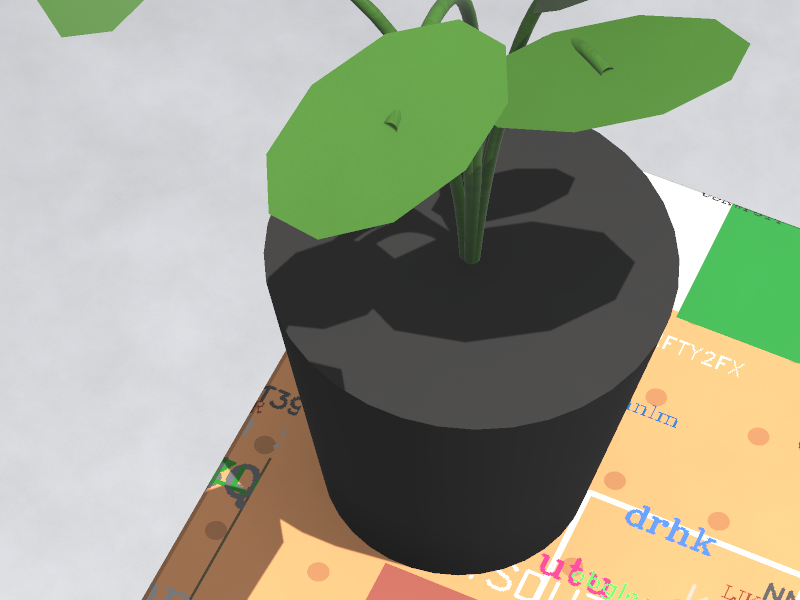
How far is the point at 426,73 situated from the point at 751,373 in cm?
39.1

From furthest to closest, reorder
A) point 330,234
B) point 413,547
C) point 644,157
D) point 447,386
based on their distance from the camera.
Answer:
1. point 644,157
2. point 413,547
3. point 447,386
4. point 330,234

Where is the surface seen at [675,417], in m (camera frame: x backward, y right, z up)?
(-1.197, 0.095, -0.041)

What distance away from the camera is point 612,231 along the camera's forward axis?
1096mm

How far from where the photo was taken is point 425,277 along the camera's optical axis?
1083 mm

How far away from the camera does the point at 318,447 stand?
1.134 meters

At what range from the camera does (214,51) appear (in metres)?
2.139

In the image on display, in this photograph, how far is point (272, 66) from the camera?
2133mm

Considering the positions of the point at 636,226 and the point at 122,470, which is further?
the point at 122,470

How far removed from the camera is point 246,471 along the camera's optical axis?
1179mm

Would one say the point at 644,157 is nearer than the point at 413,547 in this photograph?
No

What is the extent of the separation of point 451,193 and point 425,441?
0.287 ft

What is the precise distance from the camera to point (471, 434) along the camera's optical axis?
1053 mm

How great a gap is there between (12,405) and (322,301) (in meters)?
0.928

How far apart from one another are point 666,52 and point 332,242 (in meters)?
0.185

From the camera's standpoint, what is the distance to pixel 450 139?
84.6 cm

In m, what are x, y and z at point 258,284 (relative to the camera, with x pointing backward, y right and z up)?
(-2.036, -0.083, 0.009)

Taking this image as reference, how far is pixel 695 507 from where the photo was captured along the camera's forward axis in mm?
1176

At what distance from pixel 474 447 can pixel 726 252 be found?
0.210m

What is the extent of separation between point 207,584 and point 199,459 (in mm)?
813

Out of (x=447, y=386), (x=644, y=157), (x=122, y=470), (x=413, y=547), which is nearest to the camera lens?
(x=447, y=386)

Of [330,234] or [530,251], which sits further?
[530,251]

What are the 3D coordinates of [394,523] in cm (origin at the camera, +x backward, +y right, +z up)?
(-113.0, -0.2, -7.3)
